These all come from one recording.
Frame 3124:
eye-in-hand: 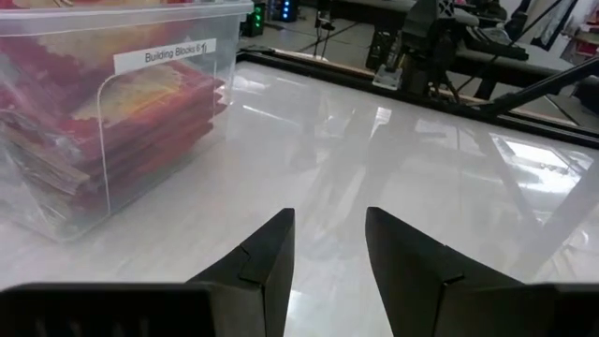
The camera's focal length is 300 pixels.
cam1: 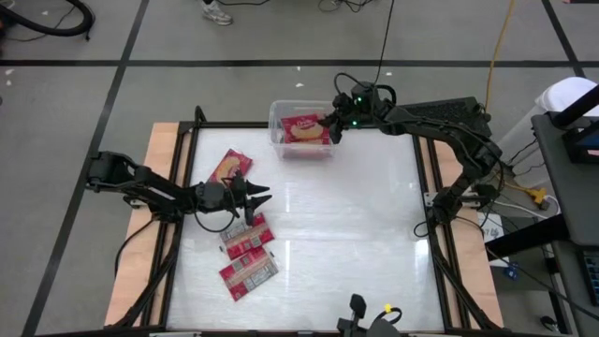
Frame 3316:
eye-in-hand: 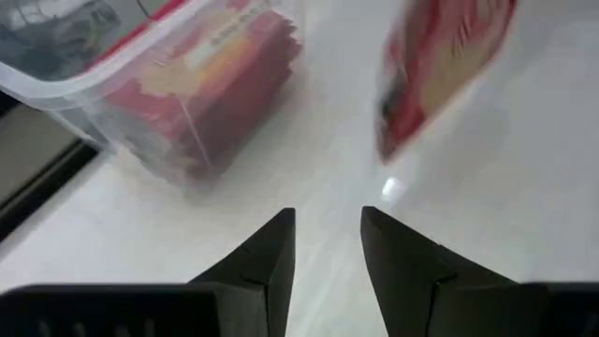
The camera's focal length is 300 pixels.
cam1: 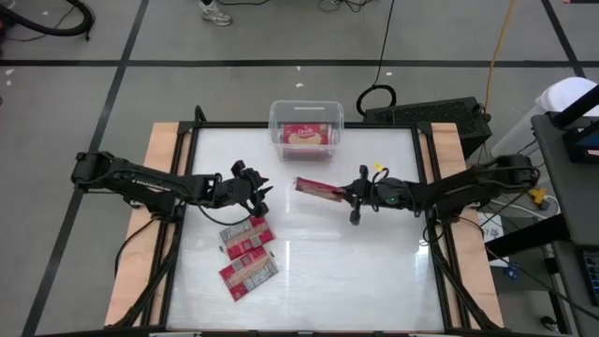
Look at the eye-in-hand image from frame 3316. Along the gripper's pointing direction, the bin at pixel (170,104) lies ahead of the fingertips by eleven centimetres.
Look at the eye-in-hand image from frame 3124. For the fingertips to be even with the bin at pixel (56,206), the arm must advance eight centimetres.
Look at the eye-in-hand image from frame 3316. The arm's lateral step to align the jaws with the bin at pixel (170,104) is ten centimetres left.
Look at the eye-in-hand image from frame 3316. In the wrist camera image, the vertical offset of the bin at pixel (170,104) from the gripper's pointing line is three centimetres up.
